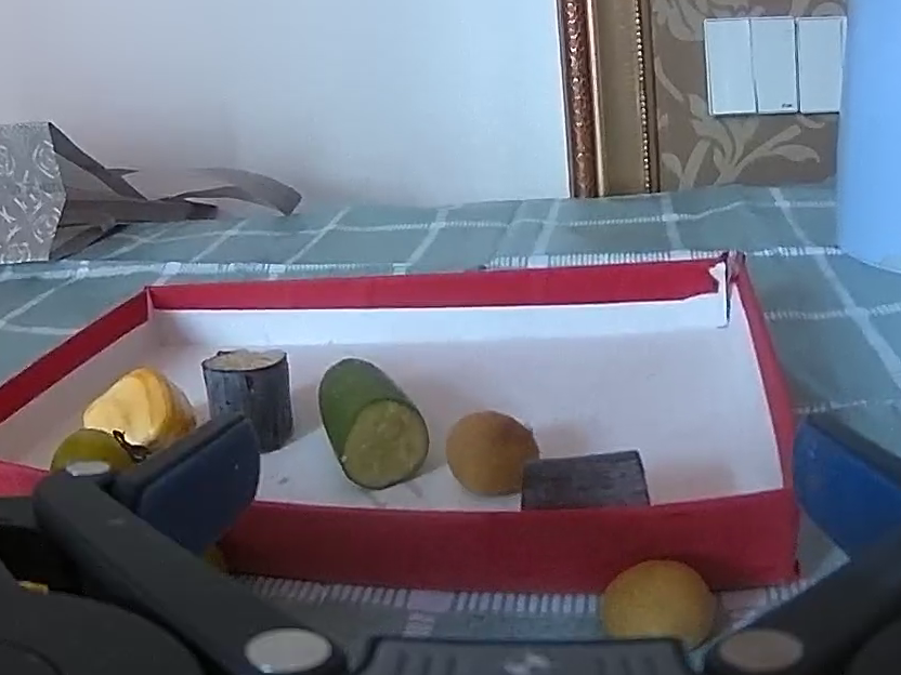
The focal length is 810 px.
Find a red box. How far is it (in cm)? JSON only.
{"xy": [667, 347], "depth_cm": 37.0}
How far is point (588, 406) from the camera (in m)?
0.327
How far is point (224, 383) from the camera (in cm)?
30.1
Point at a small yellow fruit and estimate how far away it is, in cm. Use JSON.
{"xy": [655, 596], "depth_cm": 18.9}
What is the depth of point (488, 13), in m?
0.836
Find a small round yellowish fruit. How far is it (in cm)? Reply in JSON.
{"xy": [493, 449], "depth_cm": 27.0}
